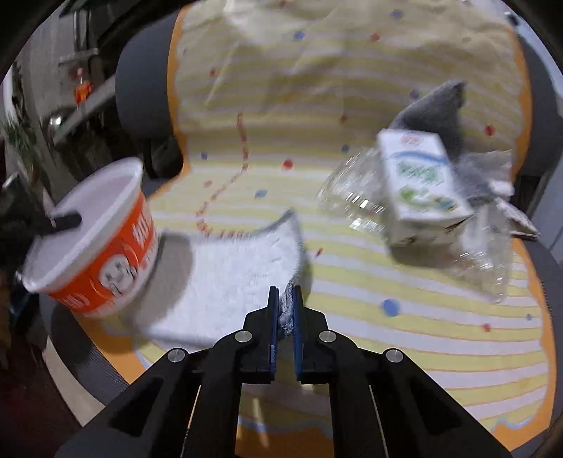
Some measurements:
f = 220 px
Q: which one closer to camera, the grey cloth at column 436, row 112 or the surface at column 296, row 55?
A: The grey cloth at column 436, row 112
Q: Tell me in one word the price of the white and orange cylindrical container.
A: Unknown
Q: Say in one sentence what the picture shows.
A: The picture shows a black gripper pinching a pale cloth on a striped, dotted surface, with a cylindrical container, a white box and crumpled plastic around it.
Q: please estimate depth for the yellow striped sheet at column 352, row 88
[inches] Roughly is fine. Say it as you would aloud.
A: Eight inches
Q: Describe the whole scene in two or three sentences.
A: A black gripper with ridged fingers holds part of a whitish-grey cloth on a surface covered in yellow and cream stripes with colored dots and an orange border. A white and orange cylindrical container is at the left, and a white box sits among crumpled clear plastic and grey material at the right. The background at the upper left is dark and cluttered.
